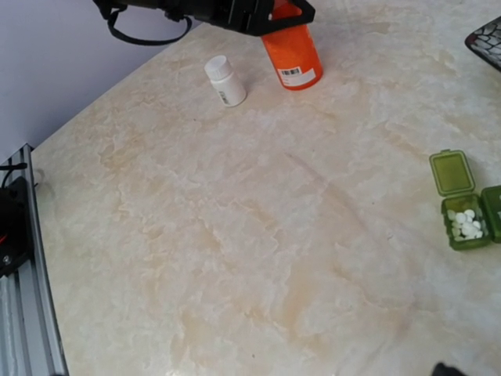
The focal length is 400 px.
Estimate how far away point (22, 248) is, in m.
0.471
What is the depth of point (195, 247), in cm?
37.3
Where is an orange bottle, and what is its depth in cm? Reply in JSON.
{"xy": [291, 48], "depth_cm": 41.6}
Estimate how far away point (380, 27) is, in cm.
47.5
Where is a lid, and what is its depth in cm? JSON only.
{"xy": [452, 176], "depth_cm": 28.5}
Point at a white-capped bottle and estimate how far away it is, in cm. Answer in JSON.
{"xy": [230, 89], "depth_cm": 47.1}
